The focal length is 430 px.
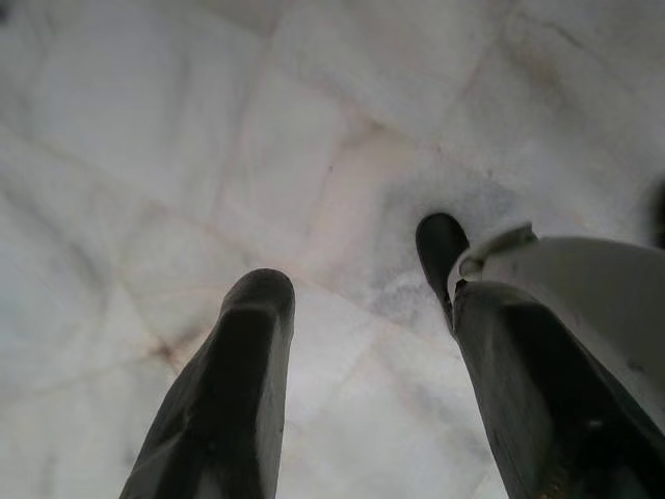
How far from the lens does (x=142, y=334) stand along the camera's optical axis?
721mm

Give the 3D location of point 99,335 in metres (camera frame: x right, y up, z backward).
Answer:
(-0.417, -0.154, -0.741)

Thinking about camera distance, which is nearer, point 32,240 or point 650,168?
point 650,168

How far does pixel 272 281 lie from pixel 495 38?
635 mm

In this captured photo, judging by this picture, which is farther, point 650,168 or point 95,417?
point 95,417

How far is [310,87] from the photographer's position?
633 mm

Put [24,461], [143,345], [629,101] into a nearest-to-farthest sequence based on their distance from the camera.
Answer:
[629,101] < [143,345] < [24,461]

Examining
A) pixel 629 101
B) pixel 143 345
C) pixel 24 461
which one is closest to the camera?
pixel 629 101

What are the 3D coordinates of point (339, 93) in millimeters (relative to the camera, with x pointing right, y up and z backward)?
(4, 229, -628)

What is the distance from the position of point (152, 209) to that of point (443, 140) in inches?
18.49

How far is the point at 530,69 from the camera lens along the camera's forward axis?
59.2 centimetres

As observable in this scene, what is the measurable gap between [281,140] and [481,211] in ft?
1.04

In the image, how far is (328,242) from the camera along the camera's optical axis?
2.145ft

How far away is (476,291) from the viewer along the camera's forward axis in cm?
9.4

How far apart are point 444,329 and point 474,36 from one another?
428 millimetres

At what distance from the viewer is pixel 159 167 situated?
0.68 meters

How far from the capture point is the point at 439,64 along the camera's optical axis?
60.7 centimetres

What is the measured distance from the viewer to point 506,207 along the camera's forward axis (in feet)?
2.02

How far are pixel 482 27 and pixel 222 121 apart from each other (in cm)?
40.4

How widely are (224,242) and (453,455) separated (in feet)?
1.64

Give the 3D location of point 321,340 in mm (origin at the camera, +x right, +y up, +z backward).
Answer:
(-23, -147, -674)

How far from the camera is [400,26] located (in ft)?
2.00
